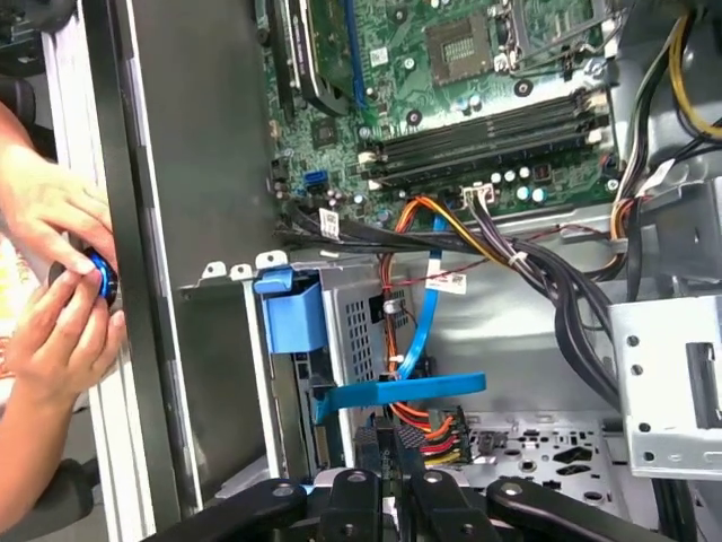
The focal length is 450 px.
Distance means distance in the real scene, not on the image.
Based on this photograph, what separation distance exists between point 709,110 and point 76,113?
573 mm

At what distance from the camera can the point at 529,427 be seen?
31.5cm

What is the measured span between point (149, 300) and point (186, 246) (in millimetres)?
38

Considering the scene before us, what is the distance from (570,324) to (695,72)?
18.6cm

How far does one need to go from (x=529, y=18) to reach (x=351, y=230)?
181 mm

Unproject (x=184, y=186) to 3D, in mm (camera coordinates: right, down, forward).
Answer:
(-98, -50, 251)

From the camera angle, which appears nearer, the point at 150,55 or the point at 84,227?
the point at 150,55

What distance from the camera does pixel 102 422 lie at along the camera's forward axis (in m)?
0.498

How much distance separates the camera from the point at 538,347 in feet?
1.037

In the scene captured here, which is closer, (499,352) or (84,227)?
(499,352)

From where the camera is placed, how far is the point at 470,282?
33.3 cm

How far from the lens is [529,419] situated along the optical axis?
1.057 feet

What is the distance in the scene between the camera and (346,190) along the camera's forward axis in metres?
0.346

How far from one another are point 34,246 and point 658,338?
0.496 meters

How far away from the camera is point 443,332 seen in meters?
0.342

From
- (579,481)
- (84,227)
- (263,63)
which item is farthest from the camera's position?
(84,227)

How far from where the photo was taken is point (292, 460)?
0.218m

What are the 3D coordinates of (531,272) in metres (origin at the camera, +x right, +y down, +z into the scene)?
(0.095, -0.002, 0.244)

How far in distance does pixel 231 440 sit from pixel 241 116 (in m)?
0.227

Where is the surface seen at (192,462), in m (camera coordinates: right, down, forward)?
(-0.084, 0.094, 0.224)

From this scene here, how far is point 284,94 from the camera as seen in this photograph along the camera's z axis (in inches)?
14.08

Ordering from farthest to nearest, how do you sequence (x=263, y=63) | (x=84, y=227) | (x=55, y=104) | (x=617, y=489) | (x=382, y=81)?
(x=55, y=104) → (x=84, y=227) → (x=263, y=63) → (x=382, y=81) → (x=617, y=489)

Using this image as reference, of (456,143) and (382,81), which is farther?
(382,81)
